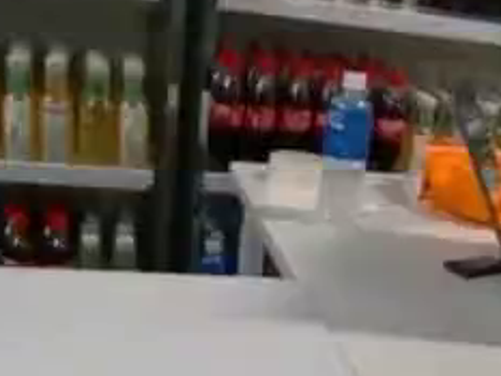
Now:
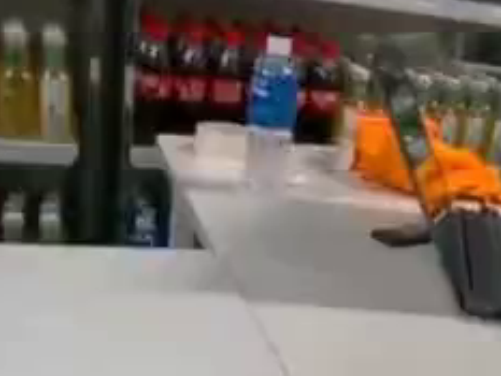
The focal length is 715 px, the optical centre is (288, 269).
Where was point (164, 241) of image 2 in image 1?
[234, 265]
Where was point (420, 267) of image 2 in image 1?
[494, 299]
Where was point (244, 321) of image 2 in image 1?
[327, 349]
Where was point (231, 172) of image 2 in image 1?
[304, 200]
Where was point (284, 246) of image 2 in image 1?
[360, 275]
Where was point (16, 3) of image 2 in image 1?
[99, 37]
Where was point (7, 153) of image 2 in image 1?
[87, 178]
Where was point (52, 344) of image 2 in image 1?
[152, 368]
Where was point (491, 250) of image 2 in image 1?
out of view
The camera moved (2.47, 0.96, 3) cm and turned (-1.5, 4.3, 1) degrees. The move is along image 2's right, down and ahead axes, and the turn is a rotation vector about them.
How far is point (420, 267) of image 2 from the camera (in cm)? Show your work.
In image 1: (494, 299)
Lens distortion: small
Corrected for the turn = (494, 299) rotated by (1.5, -4.3, -1) degrees = (437, 277)
Parallax in x = 437 - 420 = 17 px
Pixels from centre = 437 - 288 = 149 px
Depth = (focal length * move right - pixels from centre * move ahead) / parallax = (715 * 2.47 - 149 * 3) / 17 = (1766.05 - 447) / 17 = 1319.05 / 17 = 77.6 cm
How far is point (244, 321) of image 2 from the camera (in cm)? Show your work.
In image 1: (327, 349)
Lens distortion: small
Corrected for the turn = (327, 349) rotated by (1.5, -4.3, -1) degrees = (274, 330)
Parallax in x = 274 - 244 = 30 px
Pixels from centre = 274 - 288 = -14 px
Depth = (focal length * move right - pixels from centre * move ahead) / parallax = (715 * 2.47 - (-14) * 3) / 30 = (1766.05 - (-42)) / 30 = 1808.05 / 30 = 60.3 cm
